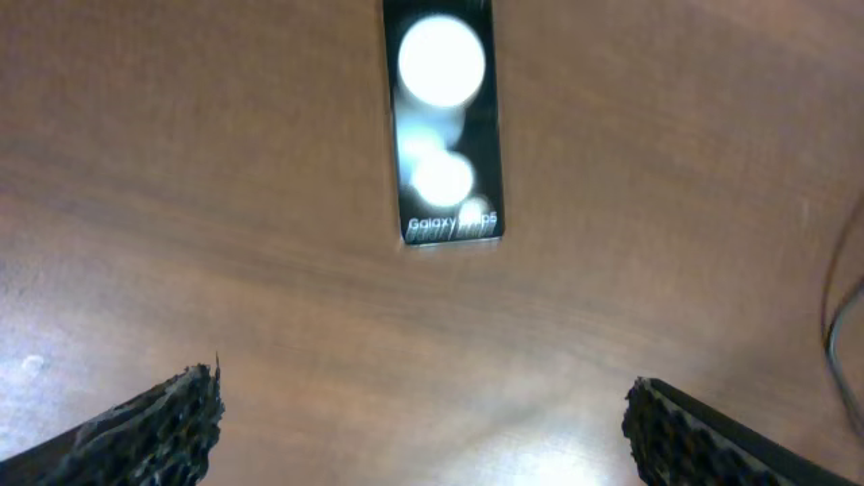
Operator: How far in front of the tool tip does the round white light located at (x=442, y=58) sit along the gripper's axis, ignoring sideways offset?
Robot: Approximately 24.5 centimetres.
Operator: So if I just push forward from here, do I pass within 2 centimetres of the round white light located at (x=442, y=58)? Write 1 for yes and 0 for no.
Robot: 0
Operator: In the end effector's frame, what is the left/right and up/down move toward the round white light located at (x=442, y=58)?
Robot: 0.6 centimetres right, 5.5 centimetres up.
